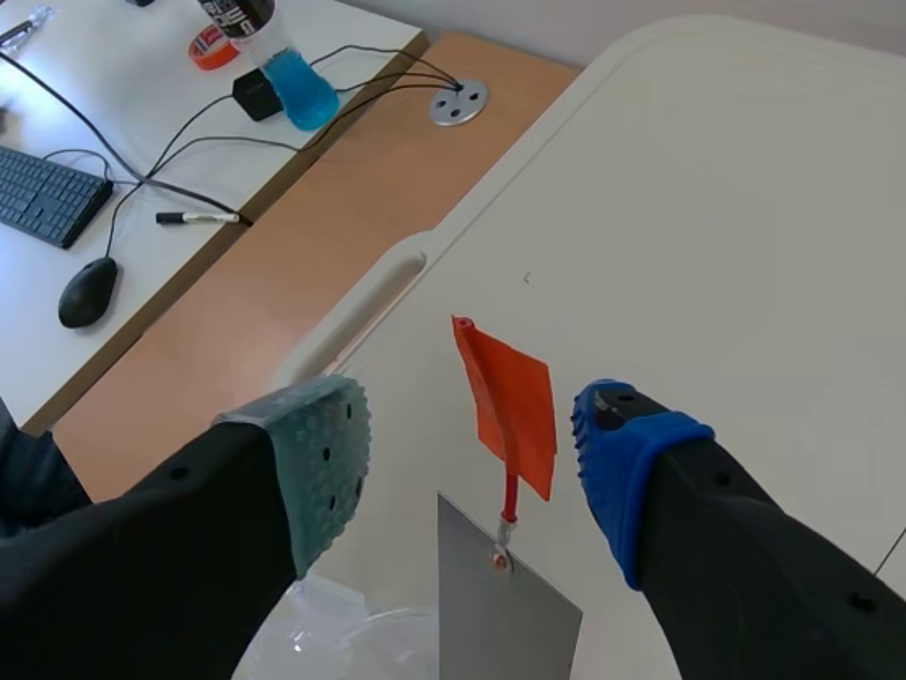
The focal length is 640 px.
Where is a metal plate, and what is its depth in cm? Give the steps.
Location: (453, 106)
Edges: (432, 116), (487, 89)
Size in the image = sqrt((487 - 432)^2 + (116 - 89)^2) = 61 px
Real size ≈ 7.5 cm
Depth = focal length * real size / size in the image = 640 * 7.5 / 61 = 78.7 cm
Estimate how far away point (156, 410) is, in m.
0.69
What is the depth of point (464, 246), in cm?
36.5
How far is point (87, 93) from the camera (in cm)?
105.4
